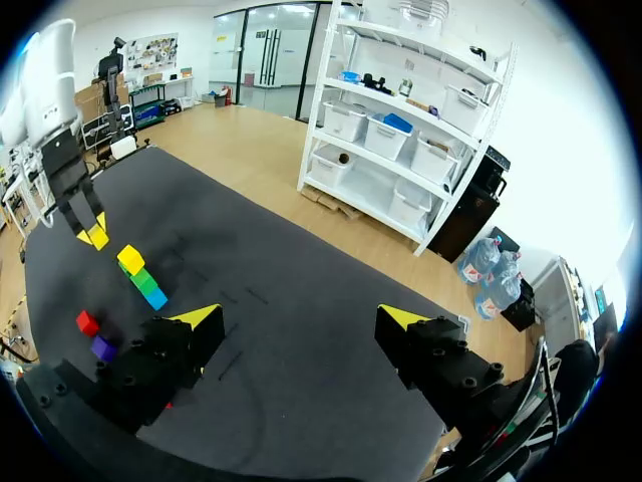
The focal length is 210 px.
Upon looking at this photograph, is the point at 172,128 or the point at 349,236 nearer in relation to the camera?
the point at 349,236

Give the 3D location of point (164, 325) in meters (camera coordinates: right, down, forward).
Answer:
(-0.059, 0.038, 0.067)

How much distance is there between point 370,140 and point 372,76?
24.81 inches

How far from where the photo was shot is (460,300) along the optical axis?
47.05 inches

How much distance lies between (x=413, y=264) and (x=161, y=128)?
346.1 cm

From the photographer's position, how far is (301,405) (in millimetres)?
221

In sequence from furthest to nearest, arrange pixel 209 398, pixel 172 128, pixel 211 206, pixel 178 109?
pixel 178 109, pixel 172 128, pixel 211 206, pixel 209 398

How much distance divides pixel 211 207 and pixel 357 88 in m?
1.171

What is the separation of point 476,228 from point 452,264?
1.270 ft

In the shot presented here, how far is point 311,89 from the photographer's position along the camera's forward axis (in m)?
2.578

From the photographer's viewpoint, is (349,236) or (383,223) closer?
(349,236)

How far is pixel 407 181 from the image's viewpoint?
4.645 feet

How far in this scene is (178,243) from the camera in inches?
14.52

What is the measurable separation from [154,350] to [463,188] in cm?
141.9

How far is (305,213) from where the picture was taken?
1561 millimetres

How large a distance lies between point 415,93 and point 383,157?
2.101ft

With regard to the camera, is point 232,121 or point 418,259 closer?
point 418,259

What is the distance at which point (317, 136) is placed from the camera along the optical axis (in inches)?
54.39

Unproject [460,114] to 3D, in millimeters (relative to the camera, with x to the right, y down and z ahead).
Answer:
(836, -648, 792)

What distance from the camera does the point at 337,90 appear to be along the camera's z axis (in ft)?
4.767

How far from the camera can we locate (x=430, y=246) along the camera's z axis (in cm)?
148.4

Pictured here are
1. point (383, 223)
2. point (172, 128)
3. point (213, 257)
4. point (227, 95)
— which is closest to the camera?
point (213, 257)

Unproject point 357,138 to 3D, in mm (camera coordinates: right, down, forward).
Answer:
(344, -657, 1326)
